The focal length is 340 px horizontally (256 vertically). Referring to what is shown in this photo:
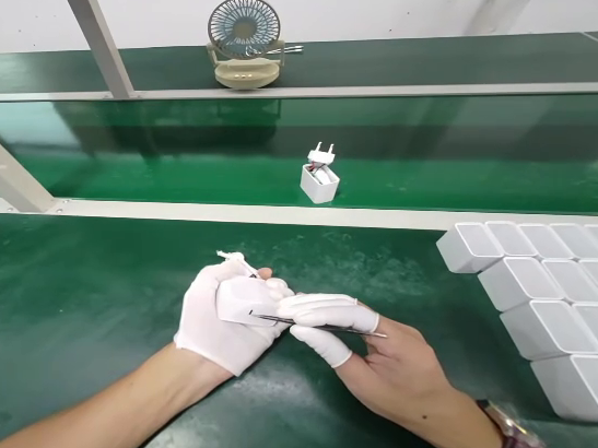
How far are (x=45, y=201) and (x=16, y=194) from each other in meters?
0.058

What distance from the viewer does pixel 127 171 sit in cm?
54.8

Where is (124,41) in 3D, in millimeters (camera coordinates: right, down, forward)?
(-1146, -1620, 1953)

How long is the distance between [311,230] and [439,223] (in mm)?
180

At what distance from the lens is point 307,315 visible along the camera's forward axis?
274 mm

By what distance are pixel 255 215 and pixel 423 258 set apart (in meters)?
0.225

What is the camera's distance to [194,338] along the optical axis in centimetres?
30.3

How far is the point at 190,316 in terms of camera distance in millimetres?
309

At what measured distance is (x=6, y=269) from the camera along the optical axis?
39.3 centimetres

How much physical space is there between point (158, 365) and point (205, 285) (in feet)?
0.309

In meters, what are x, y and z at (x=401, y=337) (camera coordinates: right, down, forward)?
(0.064, 0.099, 0.261)

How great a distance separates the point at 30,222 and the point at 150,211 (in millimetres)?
188

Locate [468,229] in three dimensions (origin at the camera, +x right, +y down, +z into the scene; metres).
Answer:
(0.186, 0.004, 0.447)

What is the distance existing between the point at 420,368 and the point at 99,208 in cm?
46.4

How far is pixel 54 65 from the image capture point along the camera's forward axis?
0.893 meters

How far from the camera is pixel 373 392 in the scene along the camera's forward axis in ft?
0.868

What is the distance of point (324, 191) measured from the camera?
50.1cm

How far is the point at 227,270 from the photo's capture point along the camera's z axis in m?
0.340
